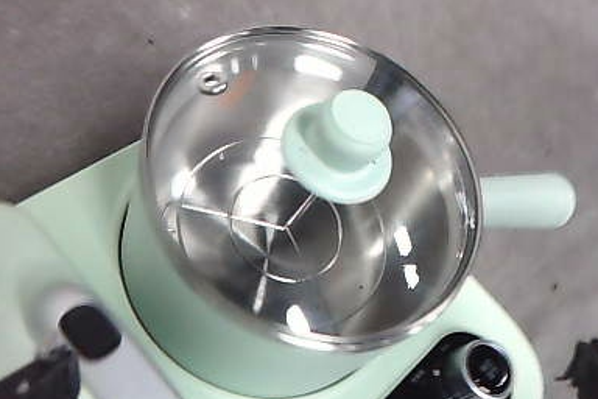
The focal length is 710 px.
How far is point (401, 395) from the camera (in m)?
0.369
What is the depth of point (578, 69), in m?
0.643
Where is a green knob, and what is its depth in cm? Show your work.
Position in the image: (340, 144)
Endpoints: (337, 94), (337, 203)
Size in pixels = 203 - 94 = 109 px
Actual size ≈ 4.4 cm
Distance from the camera = focal length × actual size / size in pixels = 710 × 4.4 / 109 = 28.7 cm
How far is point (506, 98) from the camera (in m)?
0.591
